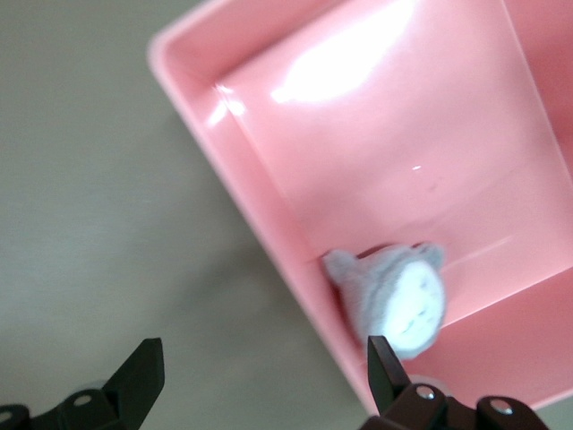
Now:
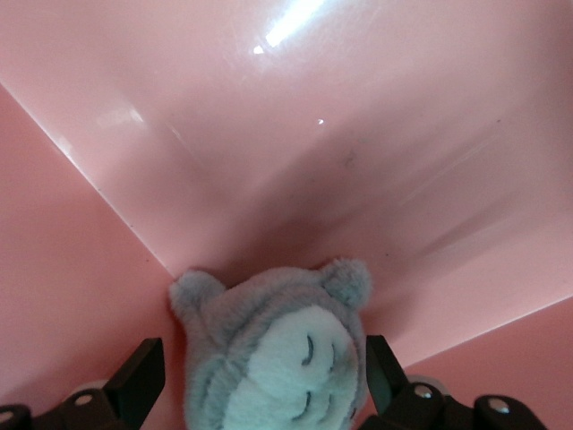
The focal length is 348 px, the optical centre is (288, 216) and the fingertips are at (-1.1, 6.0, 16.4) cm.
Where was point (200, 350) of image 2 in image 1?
[363, 282]
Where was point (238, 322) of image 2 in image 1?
[385, 267]
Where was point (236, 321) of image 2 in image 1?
[384, 267]
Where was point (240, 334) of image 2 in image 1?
[388, 271]
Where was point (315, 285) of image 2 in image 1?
[417, 253]
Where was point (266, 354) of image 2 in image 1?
[405, 280]
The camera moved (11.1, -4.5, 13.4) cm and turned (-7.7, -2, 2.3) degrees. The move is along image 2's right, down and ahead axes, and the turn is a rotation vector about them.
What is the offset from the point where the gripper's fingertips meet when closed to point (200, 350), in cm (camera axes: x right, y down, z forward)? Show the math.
Same point in image 1: (363, 282)
Lens distortion: small
Without the rotation = (363, 282) rotated by (7.7, 2, -2.3) degrees = (376, 232)
Parallax in x = 376 - 200 = 176 px
Pixels from centre = 376 - 288 = 88 px
Depth = (focal length × move right - pixels from centre × move ahead) / parallax = (348 × 11.1 - 88 × 13.4) / 176 = (3862.8 - 1179.2) / 176 = 2683.6 / 176 = 15.2 cm
Right of the camera = (x - centre x) × depth / focal length = (200 - 288) × 15.2 / 348 = -3.8 cm
Down from the camera = (y - centre y) × depth / focal length = (350 - 216) × 15.2 / 348 = 5.9 cm
From the fingertips = (right, down, depth) - fingertips = (-3.8, 5.9, 15.2) - (-1.1, 6.0, 16.4) = (-2.7, -0.1, -1.2) cm
If I closed now, would that point be between the fingertips? maybe
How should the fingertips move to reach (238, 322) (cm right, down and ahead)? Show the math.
Same point in image 1: (385, 267)
Lens distortion: small
Without the rotation = (385, 267) rotated by (7.7, 2, -2.3) degrees = (398, 216)
Parallax in x = 398 - 238 = 160 px
Pixels from centre = 398 - 288 = 110 px
Depth = (focal length × move right - pixels from centre × move ahead) / parallax = (348 × 11.1 - 110 × 13.4) / 160 = (3862.8 - 1474) / 160 = 2388.8 / 160 = 14.9 cm
Right of the camera = (x - centre x) × depth / focal length = (238 - 288) × 14.9 / 348 = -2.1 cm
Down from the camera = (y - centre y) × depth / focal length = (322 - 216) × 14.9 / 348 = 4.5 cm
From the fingertips = (right, down, depth) - fingertips = (-2.1, 4.5, 14.9) - (-1.1, 6.0, 16.4) = (-1.0, -1.5, -1.5) cm
If I closed now, would that point be between the fingertips? maybe
